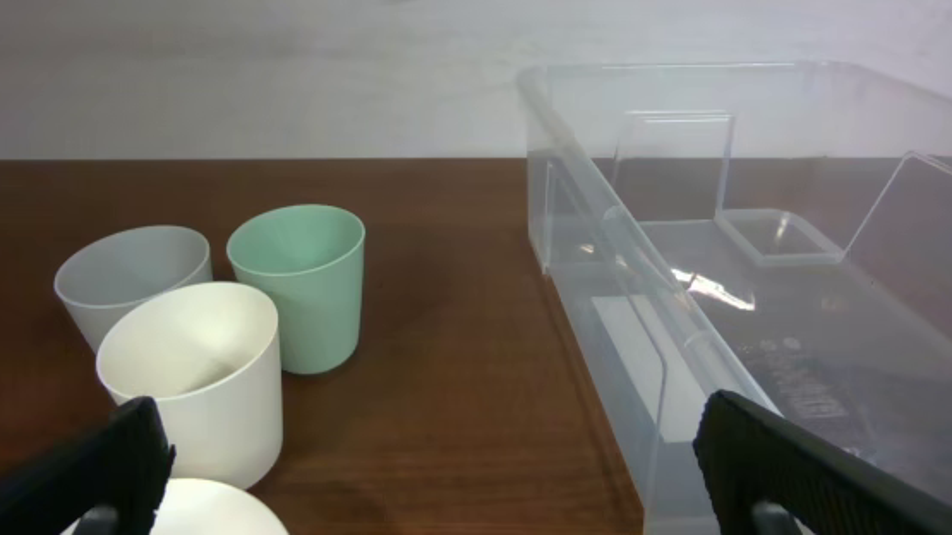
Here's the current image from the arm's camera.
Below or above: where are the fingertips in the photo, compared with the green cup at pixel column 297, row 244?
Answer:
The fingertips appear below the green cup at pixel column 297, row 244 in the photo.
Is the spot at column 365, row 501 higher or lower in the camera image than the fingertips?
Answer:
In the camera image, the spot at column 365, row 501 appears lower than the fingertips.
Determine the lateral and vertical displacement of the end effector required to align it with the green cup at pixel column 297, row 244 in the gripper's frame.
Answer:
The gripper should go 8.9 cm left and 9.3 cm down.
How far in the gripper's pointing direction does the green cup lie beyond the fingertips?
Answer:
Still 24.2 cm.
